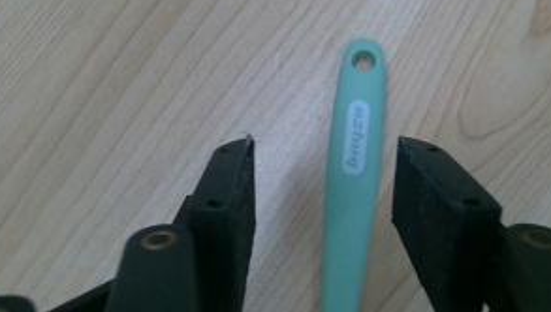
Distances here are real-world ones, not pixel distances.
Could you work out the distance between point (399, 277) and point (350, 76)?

6.9cm

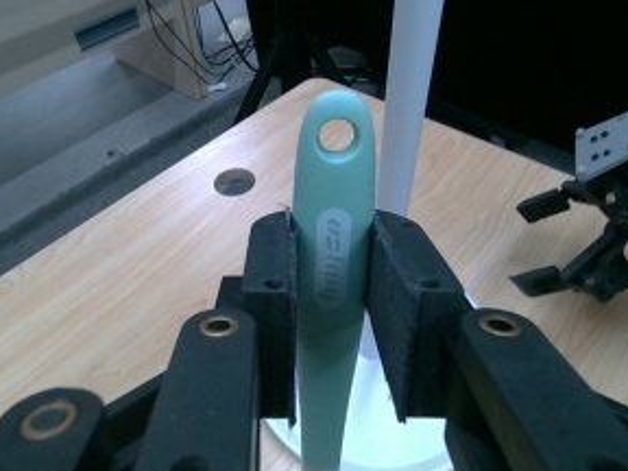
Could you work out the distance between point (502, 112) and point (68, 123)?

153.4cm

